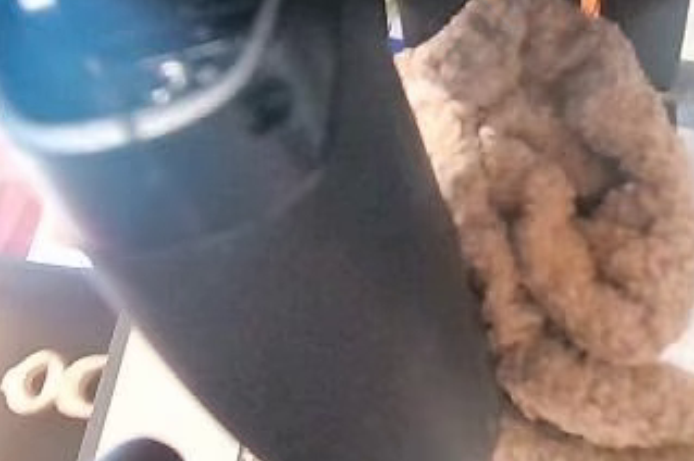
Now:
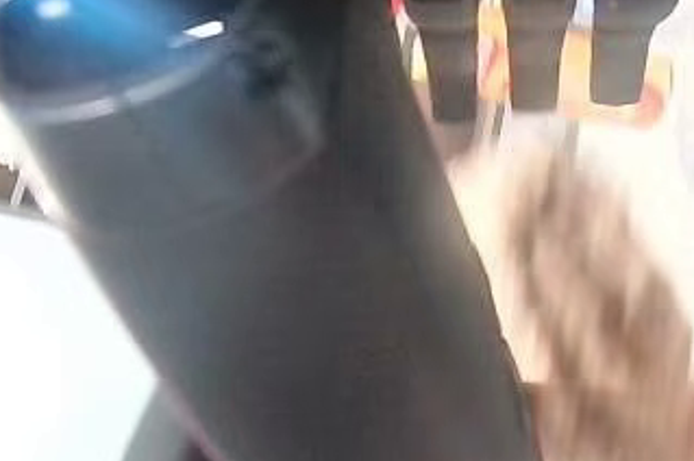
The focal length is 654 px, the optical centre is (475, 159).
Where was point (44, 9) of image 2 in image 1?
on the gripper
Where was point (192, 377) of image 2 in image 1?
on the gripper
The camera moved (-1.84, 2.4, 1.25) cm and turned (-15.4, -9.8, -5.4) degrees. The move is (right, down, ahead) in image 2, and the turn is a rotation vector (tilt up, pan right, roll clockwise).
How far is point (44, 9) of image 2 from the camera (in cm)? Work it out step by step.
Same point in image 1: it moves with the camera, so can't triangulate
Depth by eye ≈ 5.1 cm
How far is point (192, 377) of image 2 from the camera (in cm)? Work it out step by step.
Same point in image 1: it moves with the camera, so can't triangulate
Depth by eye ≈ 6.6 cm
